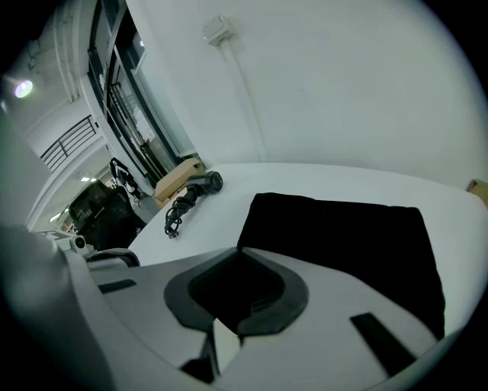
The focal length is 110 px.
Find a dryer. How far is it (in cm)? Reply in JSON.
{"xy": [200, 185], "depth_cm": 35.5}
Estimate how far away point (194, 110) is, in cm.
43.7
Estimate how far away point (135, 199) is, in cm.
299.6
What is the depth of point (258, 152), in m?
0.456
